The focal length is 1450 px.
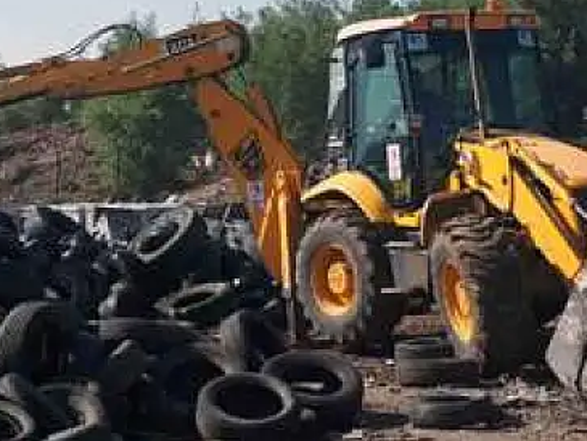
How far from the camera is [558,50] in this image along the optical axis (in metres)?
15.2

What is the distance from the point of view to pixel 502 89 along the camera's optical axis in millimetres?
13016

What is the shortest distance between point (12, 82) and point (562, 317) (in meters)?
8.85

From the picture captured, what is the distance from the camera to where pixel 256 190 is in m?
15.6

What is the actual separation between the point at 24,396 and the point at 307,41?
3996cm

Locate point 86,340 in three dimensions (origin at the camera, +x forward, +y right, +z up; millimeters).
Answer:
(10027, -1433, -828)

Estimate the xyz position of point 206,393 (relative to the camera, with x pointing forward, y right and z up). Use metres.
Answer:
(10.10, -0.61, -1.20)

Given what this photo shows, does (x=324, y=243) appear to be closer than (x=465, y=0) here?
Yes

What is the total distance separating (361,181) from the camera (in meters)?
13.6

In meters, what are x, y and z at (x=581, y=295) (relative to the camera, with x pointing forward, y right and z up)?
(10.16, 2.01, -0.52)

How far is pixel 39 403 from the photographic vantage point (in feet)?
27.2

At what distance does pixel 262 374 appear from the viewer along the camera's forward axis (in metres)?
10.5

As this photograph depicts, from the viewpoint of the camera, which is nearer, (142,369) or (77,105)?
(142,369)

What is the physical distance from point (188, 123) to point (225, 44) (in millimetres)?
29284

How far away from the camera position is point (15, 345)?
929 cm

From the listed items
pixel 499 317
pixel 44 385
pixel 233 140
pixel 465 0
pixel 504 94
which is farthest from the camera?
pixel 465 0

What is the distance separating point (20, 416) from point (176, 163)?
37.7 meters

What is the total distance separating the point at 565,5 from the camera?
37861 millimetres

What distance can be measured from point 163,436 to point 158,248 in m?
5.34

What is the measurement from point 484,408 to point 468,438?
1.55 feet

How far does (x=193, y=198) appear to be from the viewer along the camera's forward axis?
42.4m

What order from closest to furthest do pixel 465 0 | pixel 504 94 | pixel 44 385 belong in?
pixel 44 385
pixel 504 94
pixel 465 0

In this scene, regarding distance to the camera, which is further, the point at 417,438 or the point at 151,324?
the point at 151,324
